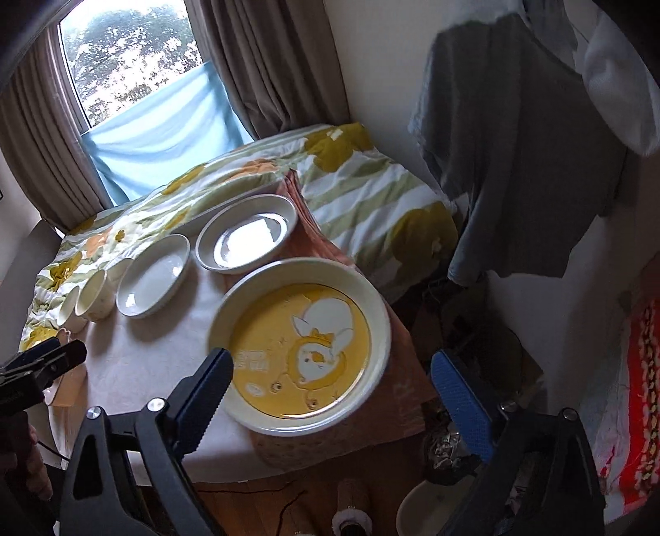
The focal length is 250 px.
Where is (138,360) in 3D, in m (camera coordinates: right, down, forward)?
(-0.292, 0.122, 0.290)

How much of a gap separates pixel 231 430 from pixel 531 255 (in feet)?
1.726

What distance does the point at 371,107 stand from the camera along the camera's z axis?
1024mm

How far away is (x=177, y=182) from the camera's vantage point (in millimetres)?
1013

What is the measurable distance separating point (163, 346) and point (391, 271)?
524 millimetres

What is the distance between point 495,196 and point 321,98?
1.294 metres

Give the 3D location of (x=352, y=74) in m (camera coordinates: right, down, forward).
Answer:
(0.115, -1.073, 0.989)

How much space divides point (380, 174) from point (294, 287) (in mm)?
575

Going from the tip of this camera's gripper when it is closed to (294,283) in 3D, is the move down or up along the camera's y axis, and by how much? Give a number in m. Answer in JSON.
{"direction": "up", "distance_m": 0.033}

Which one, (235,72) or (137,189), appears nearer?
(235,72)

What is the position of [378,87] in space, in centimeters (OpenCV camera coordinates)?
(21.4, -86.5, 87.9)

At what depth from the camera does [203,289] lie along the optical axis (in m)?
0.353

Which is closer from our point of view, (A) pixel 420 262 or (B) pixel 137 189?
(A) pixel 420 262

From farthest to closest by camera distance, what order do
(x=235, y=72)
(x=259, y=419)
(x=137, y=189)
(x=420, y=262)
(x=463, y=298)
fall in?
(x=137, y=189) → (x=235, y=72) → (x=463, y=298) → (x=420, y=262) → (x=259, y=419)

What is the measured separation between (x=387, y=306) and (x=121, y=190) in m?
1.848

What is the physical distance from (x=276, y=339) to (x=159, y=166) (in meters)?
1.588

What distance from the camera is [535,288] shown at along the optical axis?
0.524 metres

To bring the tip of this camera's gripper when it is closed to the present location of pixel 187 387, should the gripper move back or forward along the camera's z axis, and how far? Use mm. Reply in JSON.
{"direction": "back", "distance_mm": 54}

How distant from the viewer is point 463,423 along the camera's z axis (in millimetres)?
73

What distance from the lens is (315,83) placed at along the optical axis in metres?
1.094

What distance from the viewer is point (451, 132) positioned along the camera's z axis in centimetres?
23.6

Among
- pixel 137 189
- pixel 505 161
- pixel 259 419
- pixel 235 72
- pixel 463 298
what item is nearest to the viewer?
pixel 259 419

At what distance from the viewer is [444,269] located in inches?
27.03

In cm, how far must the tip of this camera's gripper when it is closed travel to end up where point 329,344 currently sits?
12.8

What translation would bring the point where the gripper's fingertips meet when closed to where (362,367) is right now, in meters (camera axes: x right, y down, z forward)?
(0.029, 0.047, 0.104)

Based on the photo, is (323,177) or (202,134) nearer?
(323,177)

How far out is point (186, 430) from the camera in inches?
2.45
